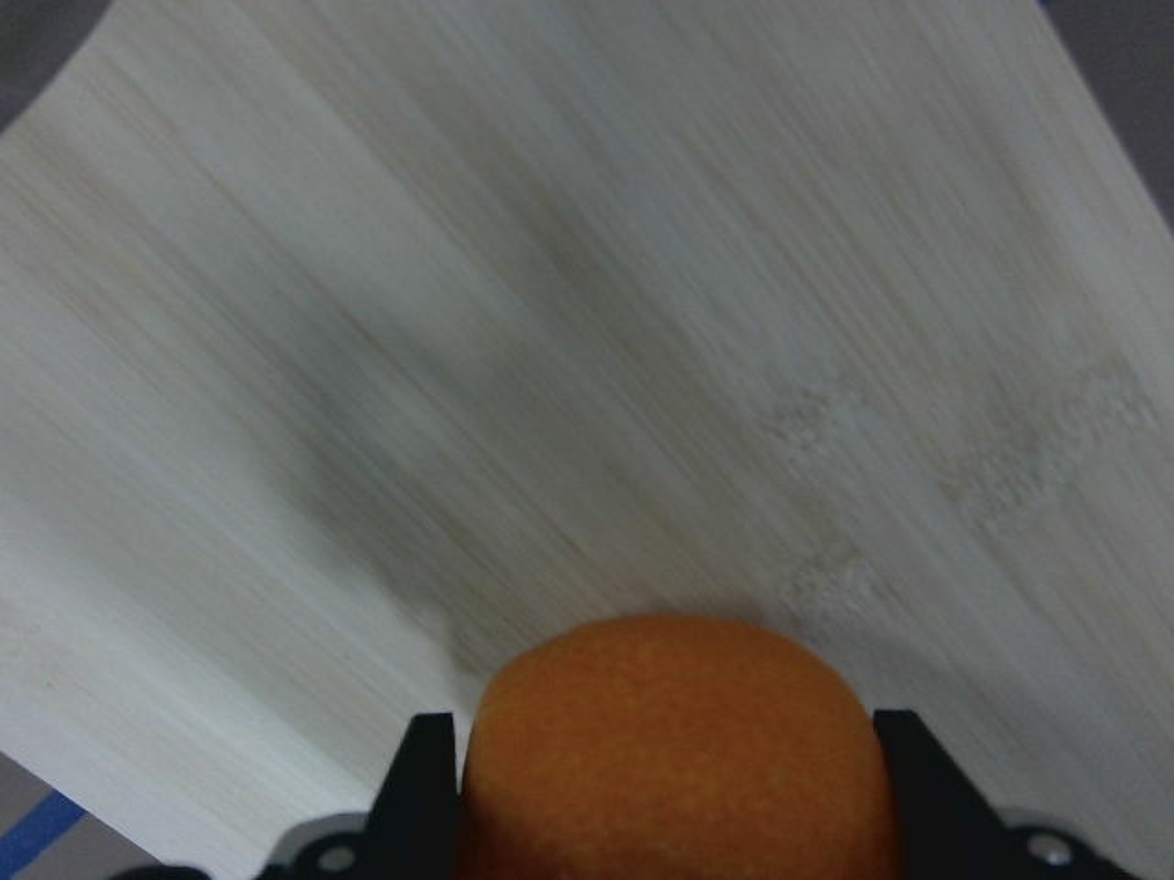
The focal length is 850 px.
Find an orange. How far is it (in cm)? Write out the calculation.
Location: (657, 747)
Opposite edges: (470, 747), (879, 747)
Apparent size = 879 - 470 = 409 px
Physical size ~ 6.5 cm
Distance from the camera = focal length * physical size / apparent size = 850 * 6.5 / 409 = 13.5 cm
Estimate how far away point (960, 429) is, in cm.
15.5
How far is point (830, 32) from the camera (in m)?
0.130
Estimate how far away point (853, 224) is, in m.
0.141
